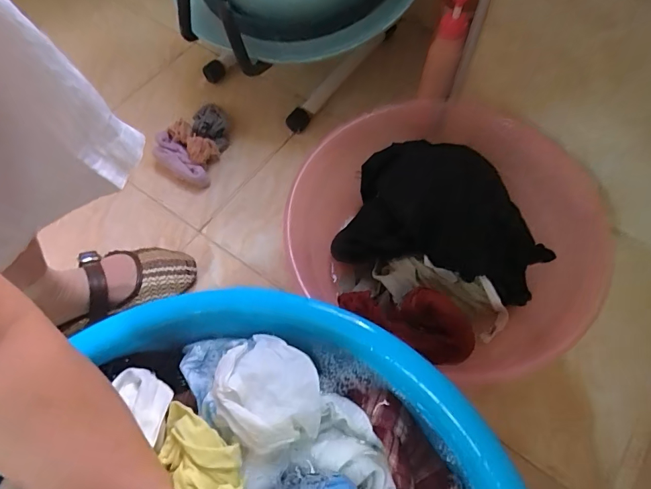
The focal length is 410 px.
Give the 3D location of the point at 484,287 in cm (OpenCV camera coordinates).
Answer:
(19.1, 5.1, 49.6)

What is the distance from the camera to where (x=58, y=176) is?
336 millimetres

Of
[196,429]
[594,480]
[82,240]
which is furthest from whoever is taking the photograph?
[82,240]

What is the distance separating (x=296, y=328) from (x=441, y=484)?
0.181 meters

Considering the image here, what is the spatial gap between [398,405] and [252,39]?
49.1 centimetres

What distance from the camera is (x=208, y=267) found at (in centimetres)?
58.9

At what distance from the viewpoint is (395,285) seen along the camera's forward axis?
49.5 cm

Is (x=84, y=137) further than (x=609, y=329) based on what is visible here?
No

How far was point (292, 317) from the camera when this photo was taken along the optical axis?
38.1 centimetres

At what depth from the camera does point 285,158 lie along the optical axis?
64.2cm

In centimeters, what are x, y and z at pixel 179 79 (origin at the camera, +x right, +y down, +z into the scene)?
(-27.7, -31.3, 78.3)

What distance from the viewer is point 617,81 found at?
442mm

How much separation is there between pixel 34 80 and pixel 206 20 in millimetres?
368

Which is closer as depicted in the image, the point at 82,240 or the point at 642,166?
the point at 642,166

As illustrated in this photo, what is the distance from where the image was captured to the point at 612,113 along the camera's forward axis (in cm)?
47.0

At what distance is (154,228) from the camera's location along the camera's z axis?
621mm

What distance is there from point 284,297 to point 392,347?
0.108m

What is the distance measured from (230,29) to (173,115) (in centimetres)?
30.2

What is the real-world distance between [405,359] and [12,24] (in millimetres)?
370

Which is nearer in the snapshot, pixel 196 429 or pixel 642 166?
pixel 196 429

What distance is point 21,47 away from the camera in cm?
26.2

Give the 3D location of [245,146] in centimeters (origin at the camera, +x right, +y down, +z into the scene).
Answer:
(-12.7, -15.6, 65.9)

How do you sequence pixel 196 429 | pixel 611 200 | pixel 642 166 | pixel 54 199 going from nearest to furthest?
pixel 196 429, pixel 54 199, pixel 642 166, pixel 611 200
